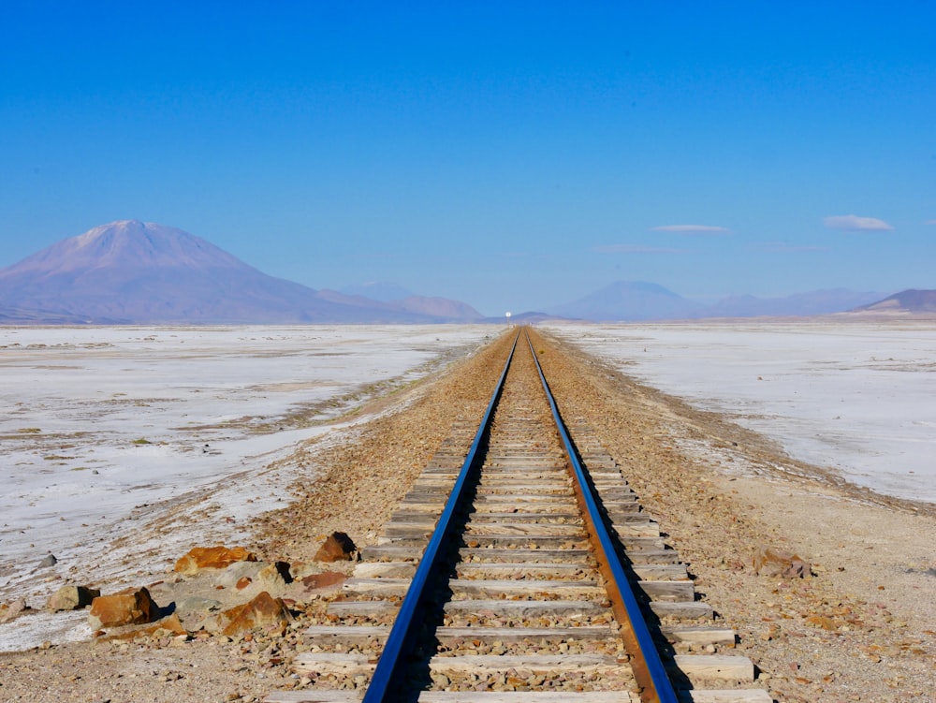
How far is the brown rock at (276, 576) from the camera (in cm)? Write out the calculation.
Edge pixels: (257, 577), (292, 577)
Physical size ≈ 27.3 cm
Apparent size = 292 - 257 = 35 px
Focal length ≈ 870 px
Depth = focal length × physical size / apparent size = 870 × 27.3 / 35 = 678.6 cm
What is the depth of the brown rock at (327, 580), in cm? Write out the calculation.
Edge pixels: (302, 583), (346, 575)
Physical size ≈ 34.2 cm
Apparent size = √((346 - 302)² + (583 - 575)²) = 45 px
Depth = focal length × physical size / apparent size = 870 × 34.2 / 45 = 661.2 cm
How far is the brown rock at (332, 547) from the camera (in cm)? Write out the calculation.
Edge pixels: (317, 550), (356, 550)
Physical size ≈ 33.6 cm
Apparent size = 356 - 317 = 39 px
Depth = focal length × physical size / apparent size = 870 × 33.6 / 39 = 749.5 cm
